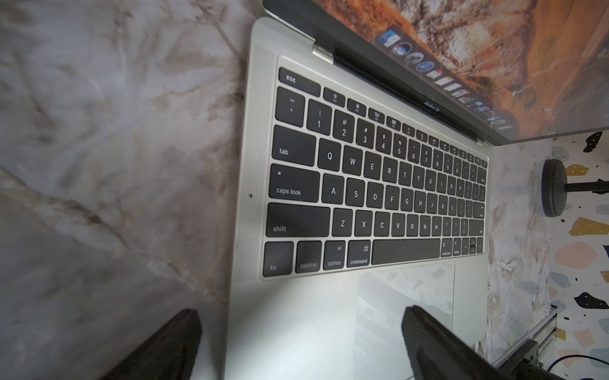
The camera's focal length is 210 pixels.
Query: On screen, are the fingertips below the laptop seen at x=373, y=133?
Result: Yes.
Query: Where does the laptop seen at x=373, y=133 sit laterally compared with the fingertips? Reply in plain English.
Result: Estimate: 1.9 in right.
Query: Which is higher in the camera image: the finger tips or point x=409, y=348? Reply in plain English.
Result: The finger tips are higher in the camera image.
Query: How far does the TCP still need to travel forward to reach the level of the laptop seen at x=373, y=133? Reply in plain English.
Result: Estimated 3.3 in.
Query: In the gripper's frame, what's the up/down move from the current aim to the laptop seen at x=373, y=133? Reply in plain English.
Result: Target offset 2.3 in up.
